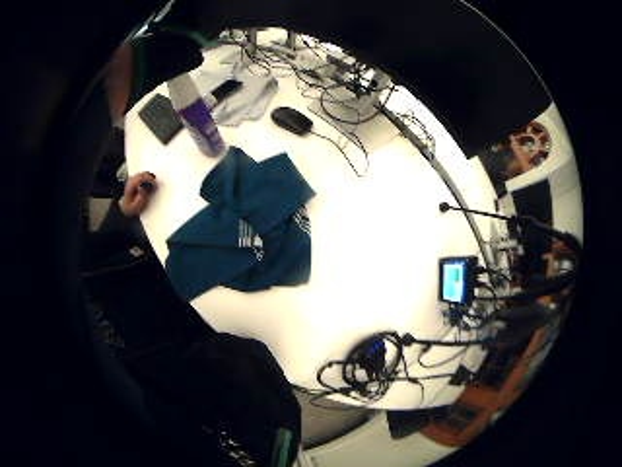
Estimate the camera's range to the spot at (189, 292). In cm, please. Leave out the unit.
21.0

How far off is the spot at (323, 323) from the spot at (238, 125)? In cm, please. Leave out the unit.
49.5

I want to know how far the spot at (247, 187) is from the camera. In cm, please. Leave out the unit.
25.8

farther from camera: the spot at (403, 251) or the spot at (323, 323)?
spot at (403, 251)

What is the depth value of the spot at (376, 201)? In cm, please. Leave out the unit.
32.9

